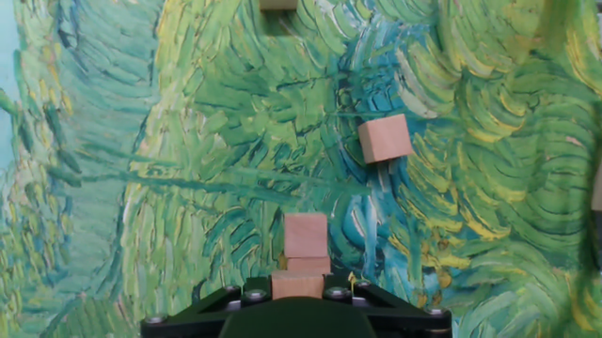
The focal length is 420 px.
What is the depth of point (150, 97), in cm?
32.6
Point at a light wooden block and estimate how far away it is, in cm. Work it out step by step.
Location: (295, 263)
Opposite edges: (287, 265), (329, 265)
Size in the image = 329 − 287 = 42 px
True size ≈ 3.0 cm
Distance = focal length × true size / size in the image = 420 × 3.0 / 42 = 30.0 cm
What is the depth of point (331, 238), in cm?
33.2
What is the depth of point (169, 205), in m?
0.323
